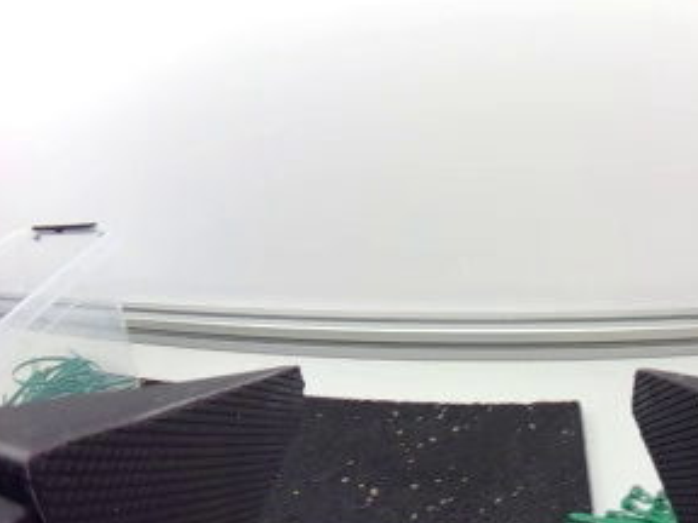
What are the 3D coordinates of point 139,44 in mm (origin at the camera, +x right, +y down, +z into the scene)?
(-249, -237, 563)

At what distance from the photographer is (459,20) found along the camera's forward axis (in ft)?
1.525

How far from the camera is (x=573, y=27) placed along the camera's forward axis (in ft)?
1.435

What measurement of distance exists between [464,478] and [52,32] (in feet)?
2.237

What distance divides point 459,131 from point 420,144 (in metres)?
0.041

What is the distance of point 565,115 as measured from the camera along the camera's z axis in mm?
475

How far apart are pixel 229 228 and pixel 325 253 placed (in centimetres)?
12.1

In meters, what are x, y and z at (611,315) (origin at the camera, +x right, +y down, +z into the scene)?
(0.277, 0.061, 0.537)

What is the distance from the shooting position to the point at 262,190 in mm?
600

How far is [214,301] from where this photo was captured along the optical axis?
68.8 centimetres

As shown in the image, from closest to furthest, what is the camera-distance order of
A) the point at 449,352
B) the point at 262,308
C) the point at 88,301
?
1. the point at 88,301
2. the point at 449,352
3. the point at 262,308

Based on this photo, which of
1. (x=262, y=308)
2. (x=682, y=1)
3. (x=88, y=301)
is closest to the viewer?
(x=682, y=1)

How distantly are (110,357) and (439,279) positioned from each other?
0.365 metres

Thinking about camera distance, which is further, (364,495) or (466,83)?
(466,83)

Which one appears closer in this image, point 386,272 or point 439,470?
point 439,470

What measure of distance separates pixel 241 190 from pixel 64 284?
235mm

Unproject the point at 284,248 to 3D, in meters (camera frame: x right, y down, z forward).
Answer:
(-0.074, -0.015, 0.627)

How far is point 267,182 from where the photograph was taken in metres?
0.595

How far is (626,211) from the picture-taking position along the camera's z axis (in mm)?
500

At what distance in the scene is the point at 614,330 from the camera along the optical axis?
51.6 cm

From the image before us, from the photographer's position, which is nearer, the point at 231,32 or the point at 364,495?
the point at 364,495

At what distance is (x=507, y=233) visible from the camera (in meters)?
0.546

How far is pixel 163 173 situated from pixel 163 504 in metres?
0.611
